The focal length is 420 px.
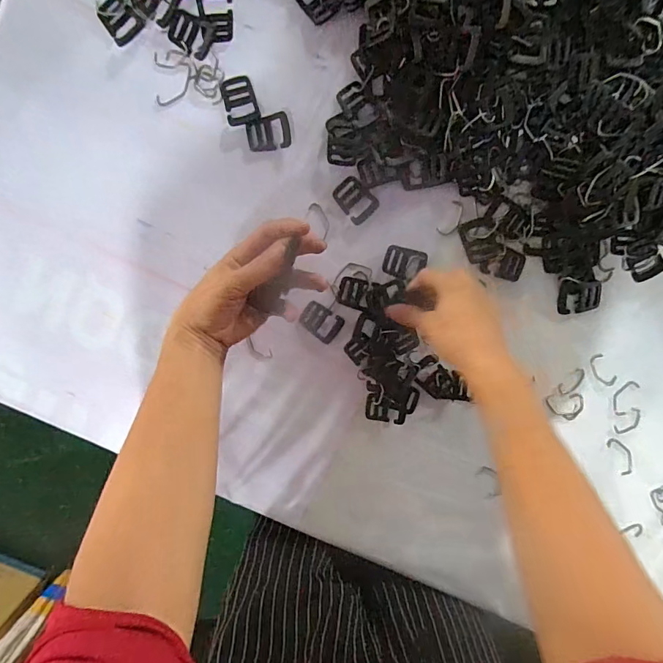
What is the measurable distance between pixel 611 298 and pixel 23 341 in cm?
62.5

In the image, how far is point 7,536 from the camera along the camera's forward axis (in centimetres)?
124.3

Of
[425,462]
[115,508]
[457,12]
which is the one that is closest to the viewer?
[115,508]

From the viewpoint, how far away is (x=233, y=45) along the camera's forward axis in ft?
1.318

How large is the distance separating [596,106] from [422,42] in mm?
169

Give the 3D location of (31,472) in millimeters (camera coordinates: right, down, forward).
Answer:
(-923, 433, 1296)

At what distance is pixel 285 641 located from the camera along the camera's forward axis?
0.400m

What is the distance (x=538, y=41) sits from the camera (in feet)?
1.257

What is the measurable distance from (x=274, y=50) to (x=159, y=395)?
33.6cm

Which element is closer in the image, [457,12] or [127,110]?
[457,12]

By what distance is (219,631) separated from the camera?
412 millimetres

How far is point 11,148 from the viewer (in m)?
0.406

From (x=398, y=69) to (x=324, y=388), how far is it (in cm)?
32.3

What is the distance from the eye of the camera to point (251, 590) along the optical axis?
0.440 metres

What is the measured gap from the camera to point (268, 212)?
432 millimetres

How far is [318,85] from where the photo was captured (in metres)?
0.406

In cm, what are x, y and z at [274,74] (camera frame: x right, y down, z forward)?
(-5.5, -24.8, 40.6)

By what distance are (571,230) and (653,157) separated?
8.5 cm

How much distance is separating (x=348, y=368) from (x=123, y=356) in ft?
0.794

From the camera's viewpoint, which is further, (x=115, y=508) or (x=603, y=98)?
(x=603, y=98)

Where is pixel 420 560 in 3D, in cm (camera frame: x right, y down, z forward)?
(10.2, 26.1, 48.1)

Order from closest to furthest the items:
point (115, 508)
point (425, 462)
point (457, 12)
point (115, 508) < point (457, 12) < point (425, 462)

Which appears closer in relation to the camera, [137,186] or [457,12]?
[457,12]
